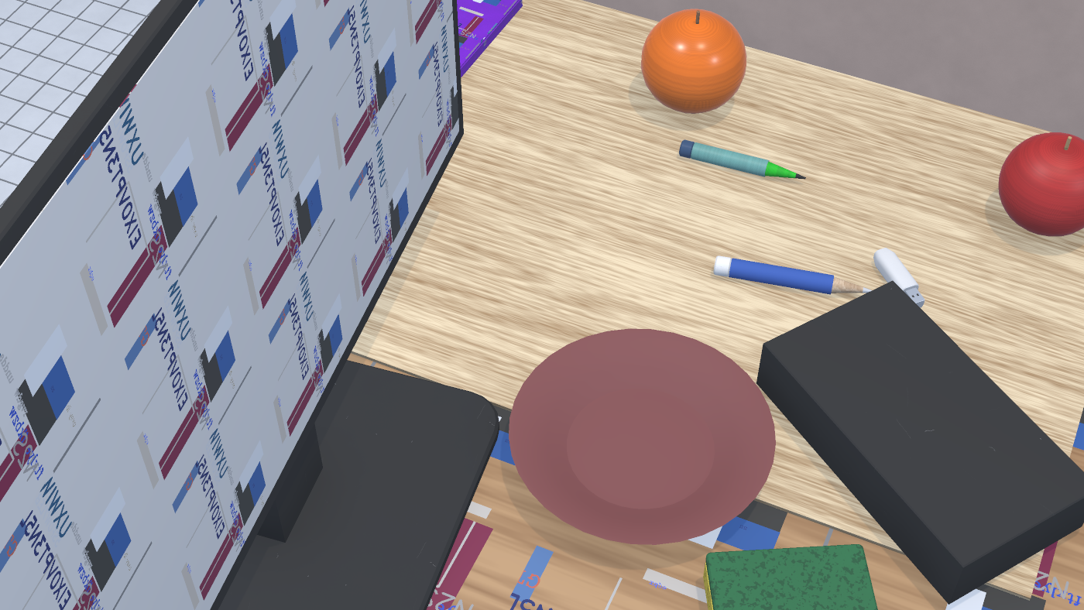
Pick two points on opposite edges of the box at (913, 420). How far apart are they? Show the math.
Physical size ~ 18.8 cm
Endpoints: (822, 315), (1031, 555)
Size in pixels = sqrt((1031 - 822)**2 + (555 - 315)**2) = 318 px
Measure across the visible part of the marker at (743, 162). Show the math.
Physical size ~ 9.1 cm
Endpoints: (680, 147), (805, 178)
Size in pixels = sqrt((805 - 680)**2 + (178 - 147)**2) = 129 px
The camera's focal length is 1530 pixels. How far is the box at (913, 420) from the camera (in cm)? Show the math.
Depth = focal length * physical size / size in pixels = 1530 * 18.8 / 318 = 90.5 cm
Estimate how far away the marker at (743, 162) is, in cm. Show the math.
Depth = focal length * physical size / size in pixels = 1530 * 9.1 / 129 = 107.9 cm
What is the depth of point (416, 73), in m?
0.88
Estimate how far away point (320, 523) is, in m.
0.89
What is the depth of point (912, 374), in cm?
92.0
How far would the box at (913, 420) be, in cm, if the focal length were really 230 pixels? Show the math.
Depth = focal length * physical size / size in pixels = 230 * 18.8 / 318 = 13.6 cm
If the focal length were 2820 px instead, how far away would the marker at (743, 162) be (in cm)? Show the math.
Depth = focal length * physical size / size in pixels = 2820 * 9.1 / 129 = 198.9 cm
